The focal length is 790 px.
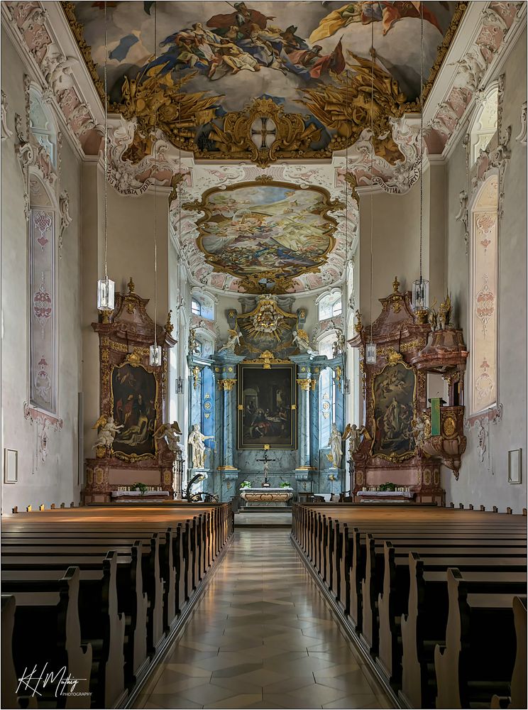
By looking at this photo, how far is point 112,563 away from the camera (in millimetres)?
4062

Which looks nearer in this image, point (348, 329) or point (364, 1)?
point (364, 1)

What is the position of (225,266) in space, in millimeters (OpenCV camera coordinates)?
(-1347, -3077, 27562)

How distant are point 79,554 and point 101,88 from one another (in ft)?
41.7

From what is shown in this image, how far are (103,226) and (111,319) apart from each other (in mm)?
2085

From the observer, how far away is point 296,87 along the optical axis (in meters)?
17.5

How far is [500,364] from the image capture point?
39.7 feet

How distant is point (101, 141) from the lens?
1683 centimetres

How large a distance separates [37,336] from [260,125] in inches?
308

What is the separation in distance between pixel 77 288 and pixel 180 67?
5.10 metres

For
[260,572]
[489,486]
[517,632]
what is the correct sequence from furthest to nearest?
[489,486]
[260,572]
[517,632]

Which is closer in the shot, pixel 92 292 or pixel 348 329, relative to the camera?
pixel 92 292

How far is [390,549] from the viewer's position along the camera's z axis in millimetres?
4762

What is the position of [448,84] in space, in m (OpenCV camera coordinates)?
(3.46, -5.07, 14.87)

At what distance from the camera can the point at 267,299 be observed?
30141 mm

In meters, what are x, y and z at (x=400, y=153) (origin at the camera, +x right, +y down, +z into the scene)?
(3.15, -4.63, 18.23)

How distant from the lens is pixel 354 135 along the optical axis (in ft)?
60.4

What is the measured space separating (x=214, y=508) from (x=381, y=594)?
8.23m

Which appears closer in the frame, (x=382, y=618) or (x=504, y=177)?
(x=382, y=618)

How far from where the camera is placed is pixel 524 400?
10.9 m

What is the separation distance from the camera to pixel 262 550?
14.2m

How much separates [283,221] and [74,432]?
1059cm

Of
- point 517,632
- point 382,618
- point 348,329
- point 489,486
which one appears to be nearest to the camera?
point 517,632
